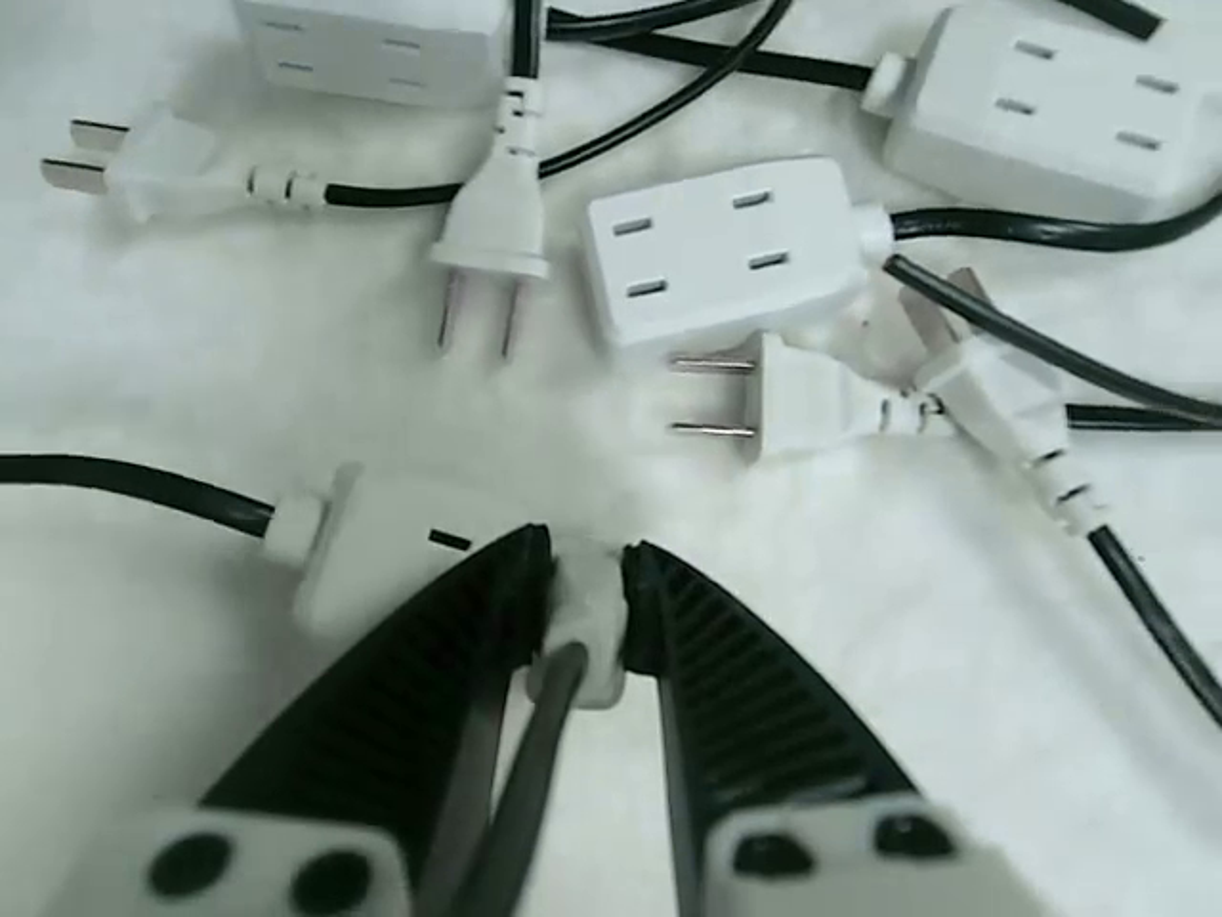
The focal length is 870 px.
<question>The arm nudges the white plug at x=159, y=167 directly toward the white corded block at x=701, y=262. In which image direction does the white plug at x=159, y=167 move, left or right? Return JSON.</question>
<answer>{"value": "right"}</answer>
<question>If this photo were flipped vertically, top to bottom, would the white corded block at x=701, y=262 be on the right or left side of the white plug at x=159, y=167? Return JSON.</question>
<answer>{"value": "right"}</answer>
